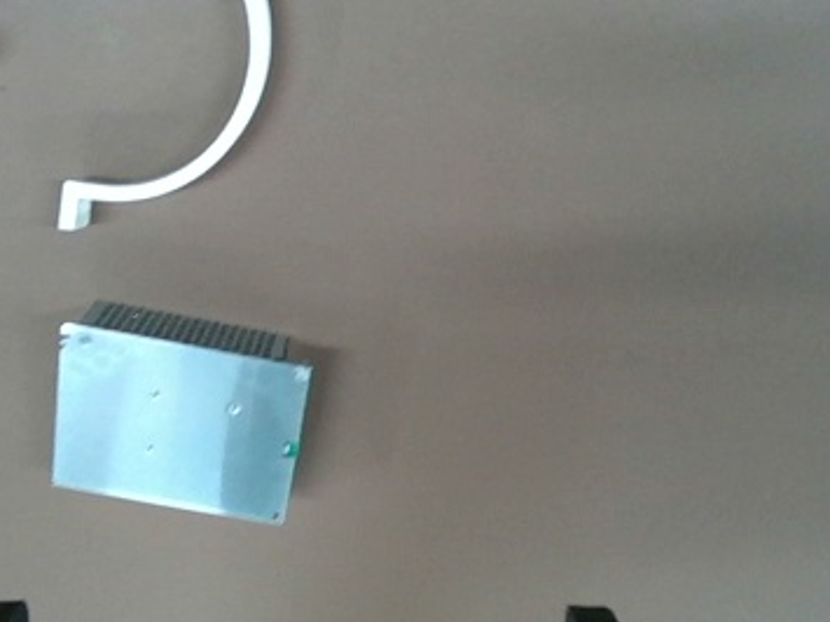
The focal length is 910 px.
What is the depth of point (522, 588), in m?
0.558
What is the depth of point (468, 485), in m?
0.534
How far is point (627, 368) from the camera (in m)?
0.505
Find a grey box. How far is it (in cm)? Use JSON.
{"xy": [176, 408], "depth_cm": 47.9}
